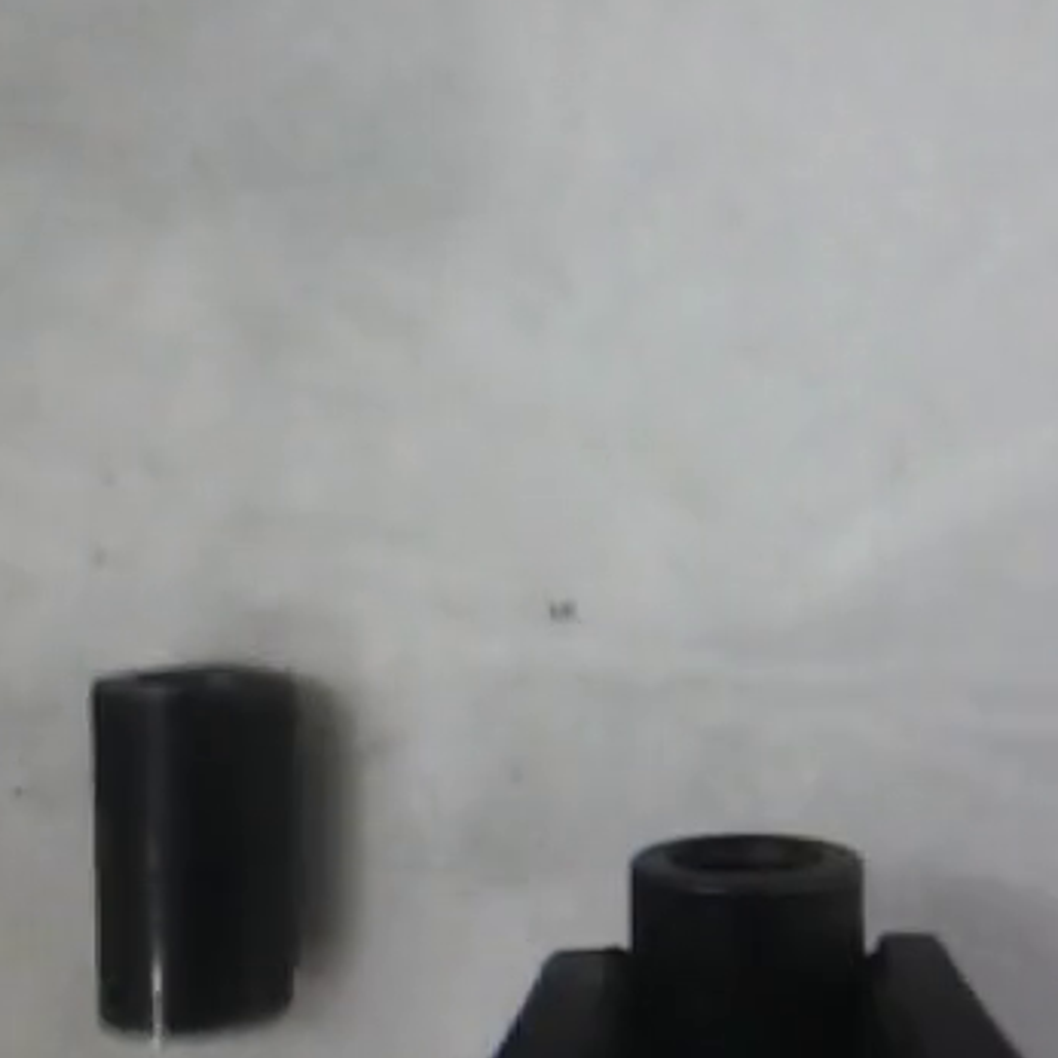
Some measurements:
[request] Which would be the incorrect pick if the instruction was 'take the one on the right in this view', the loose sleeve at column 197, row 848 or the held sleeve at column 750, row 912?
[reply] the loose sleeve
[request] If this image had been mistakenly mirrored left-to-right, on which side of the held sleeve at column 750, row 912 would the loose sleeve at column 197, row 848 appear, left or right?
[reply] right
